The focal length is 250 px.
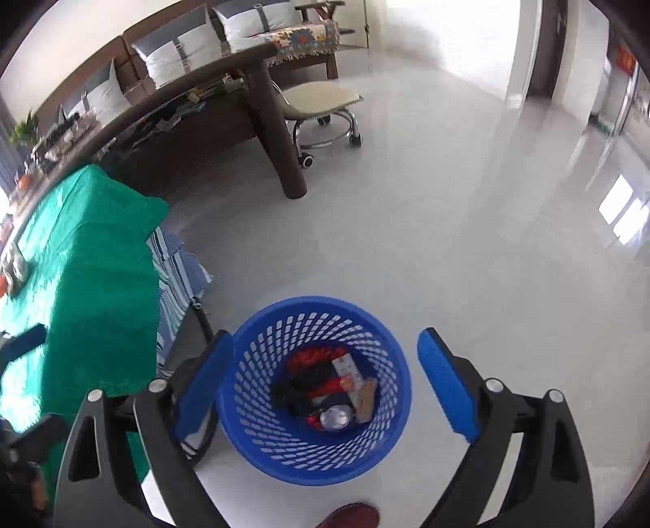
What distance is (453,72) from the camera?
4.392 feet

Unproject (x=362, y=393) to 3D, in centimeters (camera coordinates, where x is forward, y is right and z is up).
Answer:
(41.8, 7.0, -22.9)

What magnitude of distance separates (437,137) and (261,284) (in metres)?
0.901

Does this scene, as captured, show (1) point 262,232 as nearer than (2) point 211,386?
No

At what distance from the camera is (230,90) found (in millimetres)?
693

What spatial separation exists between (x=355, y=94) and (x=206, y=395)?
2.993 feet

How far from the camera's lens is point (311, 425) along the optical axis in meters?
0.404

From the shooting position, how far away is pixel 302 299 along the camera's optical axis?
1.075ft

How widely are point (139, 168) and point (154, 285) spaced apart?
75.7 centimetres

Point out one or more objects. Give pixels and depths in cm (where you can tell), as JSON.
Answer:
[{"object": "small tan packet", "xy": [366, 398], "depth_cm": 41.3}, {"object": "wheeled stool", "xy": [325, 110], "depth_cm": 64.9}, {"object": "blue mesh wastebasket", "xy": [321, 390]}, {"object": "dark wooden desk", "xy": [276, 135], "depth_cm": 57.5}, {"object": "metal can", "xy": [335, 417], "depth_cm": 40.1}]

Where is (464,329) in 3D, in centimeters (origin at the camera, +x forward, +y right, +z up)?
(50.9, 33.0, -14.1)

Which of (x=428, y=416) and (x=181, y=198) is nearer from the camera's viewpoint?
(x=428, y=416)

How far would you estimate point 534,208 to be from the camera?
2.155 feet

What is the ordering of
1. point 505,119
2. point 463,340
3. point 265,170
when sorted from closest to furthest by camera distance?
point 463,340, point 265,170, point 505,119

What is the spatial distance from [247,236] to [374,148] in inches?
22.21

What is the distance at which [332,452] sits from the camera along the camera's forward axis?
31.3cm

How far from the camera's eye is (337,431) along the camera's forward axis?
0.396 meters

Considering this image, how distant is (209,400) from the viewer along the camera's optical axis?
0.082 metres
